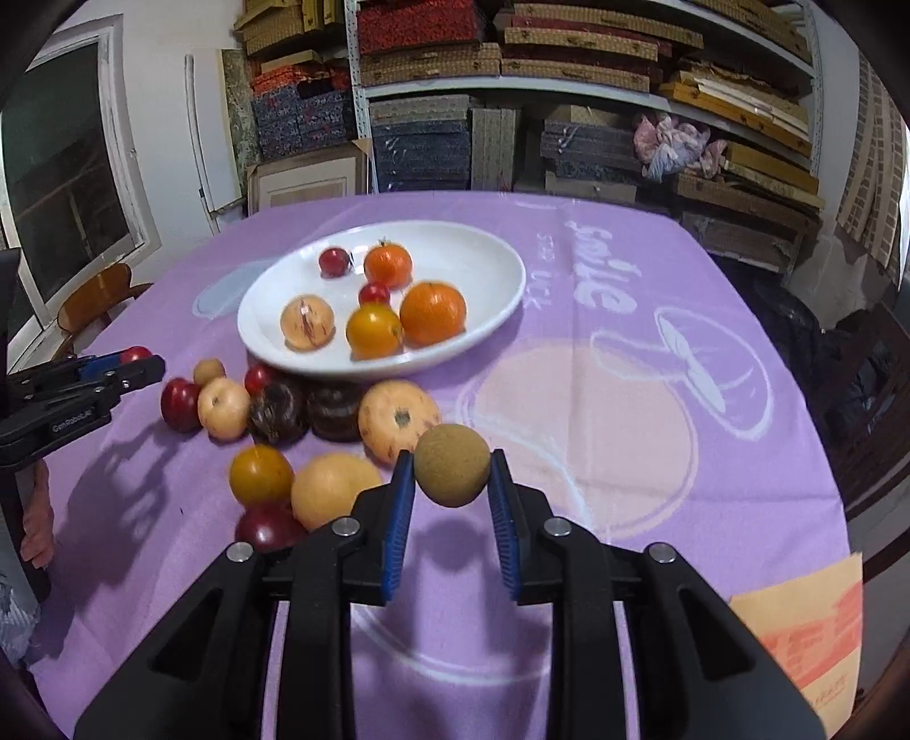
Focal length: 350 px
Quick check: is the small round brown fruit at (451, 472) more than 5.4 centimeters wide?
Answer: No
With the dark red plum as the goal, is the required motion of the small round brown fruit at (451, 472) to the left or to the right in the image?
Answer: left
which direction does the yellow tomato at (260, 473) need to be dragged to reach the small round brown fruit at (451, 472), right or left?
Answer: right
